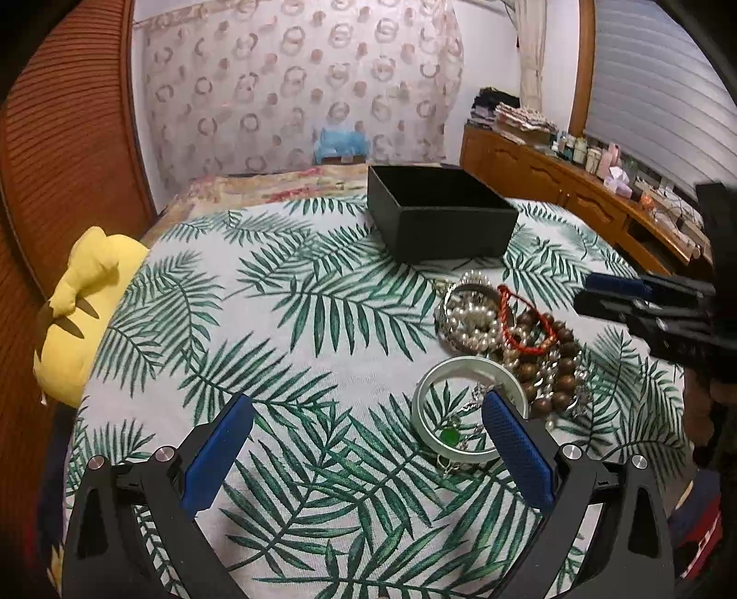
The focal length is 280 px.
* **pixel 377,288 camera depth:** 9.3 inches
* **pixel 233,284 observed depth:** 9.2 inches
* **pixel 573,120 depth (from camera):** 46.5 inches
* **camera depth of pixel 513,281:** 9.9 inches
